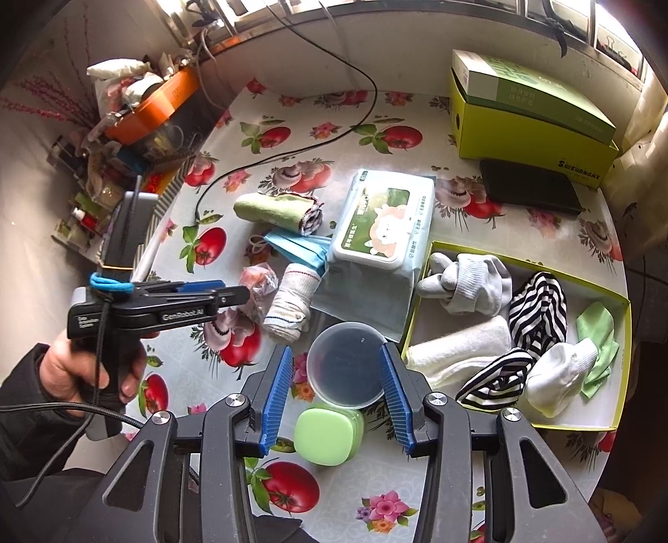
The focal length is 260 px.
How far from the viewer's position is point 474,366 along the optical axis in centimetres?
19.5

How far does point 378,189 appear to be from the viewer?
0.244 meters

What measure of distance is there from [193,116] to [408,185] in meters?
0.608

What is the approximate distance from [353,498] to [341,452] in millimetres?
93

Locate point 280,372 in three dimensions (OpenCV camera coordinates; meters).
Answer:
(-0.021, 0.036, 0.099)

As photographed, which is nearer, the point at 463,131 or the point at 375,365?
the point at 375,365

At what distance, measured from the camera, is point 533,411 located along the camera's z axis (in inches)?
6.33

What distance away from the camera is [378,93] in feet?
1.355

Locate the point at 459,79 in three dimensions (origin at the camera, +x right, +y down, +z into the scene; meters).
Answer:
(0.173, -0.279, 0.235)

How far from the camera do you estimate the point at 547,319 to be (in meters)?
0.179

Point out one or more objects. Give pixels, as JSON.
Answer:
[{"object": "dark sleeve", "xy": [29, 397]}]

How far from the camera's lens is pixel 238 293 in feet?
0.801

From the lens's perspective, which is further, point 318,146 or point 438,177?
point 318,146

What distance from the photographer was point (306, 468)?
0.716 feet

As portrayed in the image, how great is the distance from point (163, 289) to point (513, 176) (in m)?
0.456

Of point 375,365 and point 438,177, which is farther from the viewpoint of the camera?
point 438,177

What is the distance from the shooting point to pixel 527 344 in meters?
0.194

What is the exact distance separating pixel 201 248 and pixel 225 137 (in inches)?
9.95
